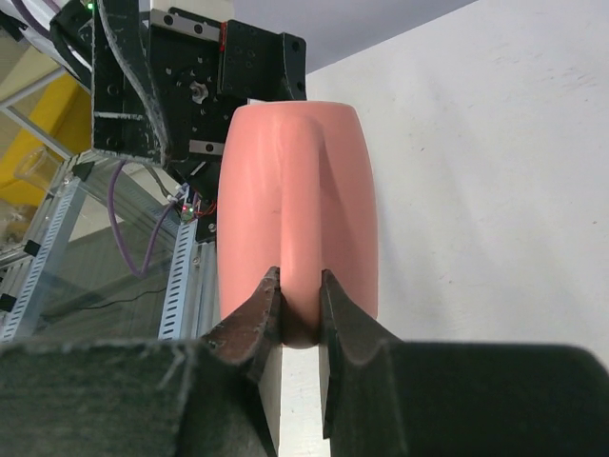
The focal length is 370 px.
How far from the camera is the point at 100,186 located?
0.89 metres

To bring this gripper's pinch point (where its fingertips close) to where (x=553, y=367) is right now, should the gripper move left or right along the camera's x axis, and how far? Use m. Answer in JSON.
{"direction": "right", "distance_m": 0.024}

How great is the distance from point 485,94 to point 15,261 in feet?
3.07

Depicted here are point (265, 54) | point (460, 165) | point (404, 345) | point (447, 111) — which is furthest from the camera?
point (447, 111)

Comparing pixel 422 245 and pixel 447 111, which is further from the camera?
pixel 447 111

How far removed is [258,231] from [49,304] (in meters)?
0.76

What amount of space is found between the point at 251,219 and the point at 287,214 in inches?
1.27

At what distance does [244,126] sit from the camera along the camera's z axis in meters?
0.16

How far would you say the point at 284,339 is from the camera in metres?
0.12

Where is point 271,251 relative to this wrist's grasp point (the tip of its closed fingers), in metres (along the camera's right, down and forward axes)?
(-0.012, -0.009, 0.000)

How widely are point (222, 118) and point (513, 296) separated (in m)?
0.31

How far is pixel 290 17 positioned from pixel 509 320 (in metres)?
0.65

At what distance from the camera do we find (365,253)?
6.20 inches

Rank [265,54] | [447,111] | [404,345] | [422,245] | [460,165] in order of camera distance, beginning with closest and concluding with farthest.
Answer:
1. [404,345]
2. [265,54]
3. [422,245]
4. [460,165]
5. [447,111]

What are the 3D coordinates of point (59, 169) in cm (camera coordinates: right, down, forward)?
(-61.4, -15.2, 91.3)

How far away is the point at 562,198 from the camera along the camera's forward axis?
378mm

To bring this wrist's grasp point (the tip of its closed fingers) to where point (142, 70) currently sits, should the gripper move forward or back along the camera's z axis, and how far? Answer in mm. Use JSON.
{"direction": "forward", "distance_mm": 50}

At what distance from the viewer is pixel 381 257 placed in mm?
428

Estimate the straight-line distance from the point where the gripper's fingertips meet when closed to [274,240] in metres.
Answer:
0.02

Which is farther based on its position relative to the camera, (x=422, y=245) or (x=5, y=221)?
(x=5, y=221)

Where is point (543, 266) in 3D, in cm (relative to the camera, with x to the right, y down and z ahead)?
(22.8, 3.3, 35.1)

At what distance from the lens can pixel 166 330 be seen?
1.654ft

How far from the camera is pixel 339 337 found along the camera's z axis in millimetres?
79

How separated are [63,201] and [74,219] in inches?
2.44

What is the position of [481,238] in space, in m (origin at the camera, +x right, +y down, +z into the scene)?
(0.187, 0.008, 0.391)

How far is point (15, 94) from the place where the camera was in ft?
5.97

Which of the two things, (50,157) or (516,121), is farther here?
(50,157)
